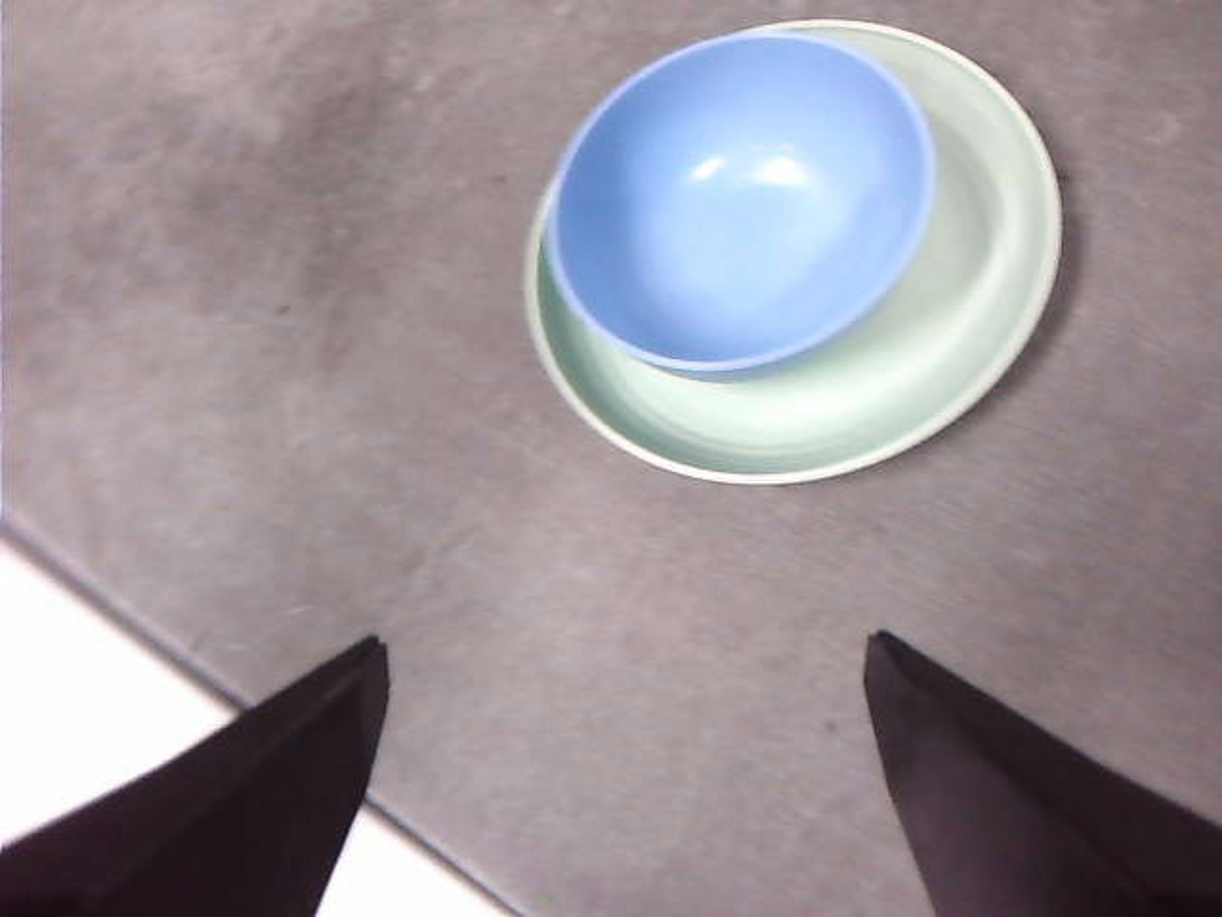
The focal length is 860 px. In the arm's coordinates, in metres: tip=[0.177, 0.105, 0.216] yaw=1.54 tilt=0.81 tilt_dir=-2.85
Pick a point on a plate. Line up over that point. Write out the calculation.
Plate: at (957, 327)
Spot straight below the gripper: (803, 752)
Gap right in the image ≈ 0.069 m
Gap up in the image ≈ 0.151 m
Image right, in the arm's axes = (cos(yaw), sin(yaw)) = (cos(1.54), sin(1.54)) = (0.031, 1.000)
Image up, in the arm's axes = (-sin(yaw), cos(yaw)) = (-1.000, 0.031)
Move = gap right * image right + gap up * image up = 0.069 * (0.031, 1.000) + 0.151 * (-1.000, 0.031) = (-0.149, 0.074) m
Target = tip + move = (0.177, 0.105) + (-0.149, 0.074) = (0.028, 0.179) m
Distance to move = sqrt((-0.149)^2 + 0.074^2) = 0.166 m
Already lined up (within 0.02 m)? 0.166 >= 0.02, so no
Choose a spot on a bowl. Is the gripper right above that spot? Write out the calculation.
Bowl: at (739, 203)
Spot straight below the gripper: (803, 752)
Gap right in the image ≈ -0.010 m
Gap up in the image ≈ 0.227 m
Image right, in the arm's axes = (cos(yaw), sin(yaw)) = (cos(1.54), sin(1.54)) = (0.031, 1.000)
Image up, in the arm's axes = (-sin(yaw), cos(yaw)) = (-1.000, 0.031)
Move = gap right * image right + gap up * image up = -0.010 * (0.031, 1.000) + 0.227 * (-1.000, 0.031) = (-0.227, -0.003) m
Target = tip + move = (0.177, 0.105) + (-0.227, -0.003) = (-0.050, 0.102) m
Distance to move = sqrt((-0.227)^2 + (-0.003)^2) = 0.227 m
Lined up (within 0.02 m)? 0.227 >= 0.02, so no
